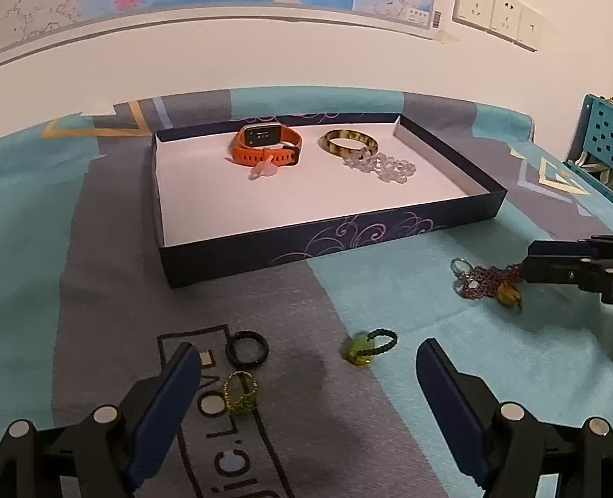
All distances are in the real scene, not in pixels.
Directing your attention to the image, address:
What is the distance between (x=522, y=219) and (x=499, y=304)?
14.6 cm

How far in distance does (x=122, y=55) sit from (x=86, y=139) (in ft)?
0.354

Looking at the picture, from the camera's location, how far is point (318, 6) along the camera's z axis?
0.343 m

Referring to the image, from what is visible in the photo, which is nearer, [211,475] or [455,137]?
[211,475]

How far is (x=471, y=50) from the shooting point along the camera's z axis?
0.447 m

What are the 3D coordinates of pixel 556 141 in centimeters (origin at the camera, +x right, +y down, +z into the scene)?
(66.9, -29.2, 68.1)

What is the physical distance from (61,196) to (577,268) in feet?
1.364

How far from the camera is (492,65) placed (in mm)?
478

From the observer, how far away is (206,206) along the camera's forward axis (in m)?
0.254

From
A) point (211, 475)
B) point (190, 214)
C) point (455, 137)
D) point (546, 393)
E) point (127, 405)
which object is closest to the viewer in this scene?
point (127, 405)

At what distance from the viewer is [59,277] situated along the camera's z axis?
7.22 inches

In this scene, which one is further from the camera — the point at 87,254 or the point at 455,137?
the point at 455,137

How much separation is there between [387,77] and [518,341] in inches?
15.98

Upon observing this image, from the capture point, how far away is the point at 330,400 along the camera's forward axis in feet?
0.491

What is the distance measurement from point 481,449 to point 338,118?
0.367m

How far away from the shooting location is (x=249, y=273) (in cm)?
20.8

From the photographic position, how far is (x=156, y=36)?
0.987 feet

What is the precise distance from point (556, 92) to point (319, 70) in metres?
0.615

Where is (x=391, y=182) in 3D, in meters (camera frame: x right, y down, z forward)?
(0.082, -0.065, 0.315)

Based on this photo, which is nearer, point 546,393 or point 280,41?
point 546,393

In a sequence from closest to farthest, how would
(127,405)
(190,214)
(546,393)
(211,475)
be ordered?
1. (127,405)
2. (211,475)
3. (546,393)
4. (190,214)

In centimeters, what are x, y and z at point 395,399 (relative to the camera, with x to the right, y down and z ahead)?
(4.5, 7.5, 15.2)

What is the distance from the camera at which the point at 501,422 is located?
6.4 centimetres
